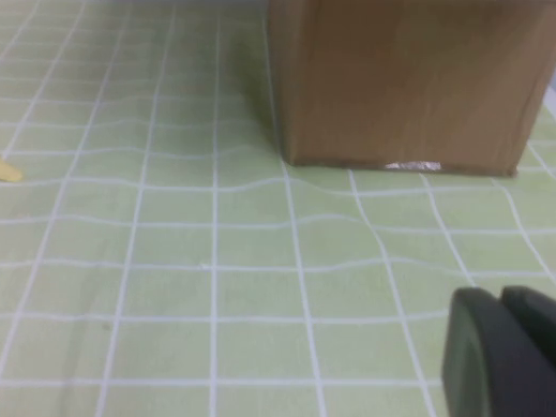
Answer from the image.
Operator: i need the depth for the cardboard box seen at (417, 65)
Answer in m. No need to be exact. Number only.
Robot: 0.41
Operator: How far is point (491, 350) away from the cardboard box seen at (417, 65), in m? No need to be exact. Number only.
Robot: 0.34
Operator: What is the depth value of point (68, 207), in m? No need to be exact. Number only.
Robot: 0.39
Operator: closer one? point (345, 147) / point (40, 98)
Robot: point (345, 147)
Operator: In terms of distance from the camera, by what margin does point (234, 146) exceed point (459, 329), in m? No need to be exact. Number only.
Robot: 0.35
